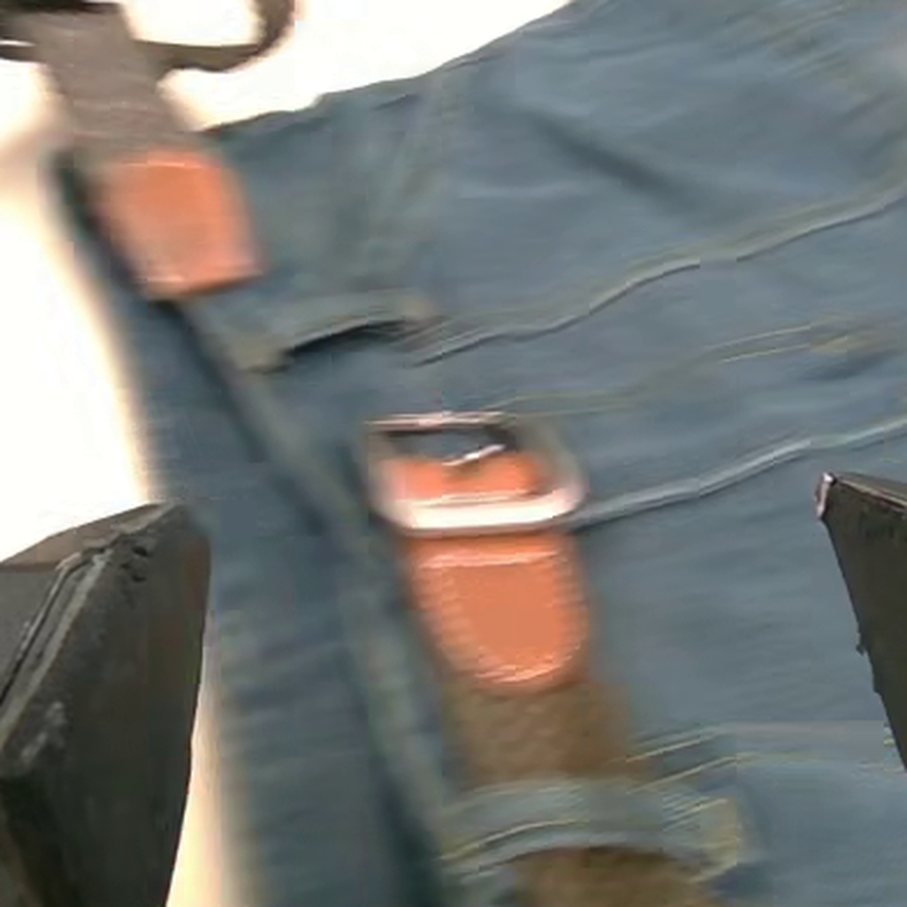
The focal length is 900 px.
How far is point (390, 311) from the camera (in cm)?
23.6
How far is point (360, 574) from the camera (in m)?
0.18
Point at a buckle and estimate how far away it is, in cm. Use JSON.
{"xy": [433, 516], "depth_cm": 18.1}
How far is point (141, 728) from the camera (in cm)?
7.5
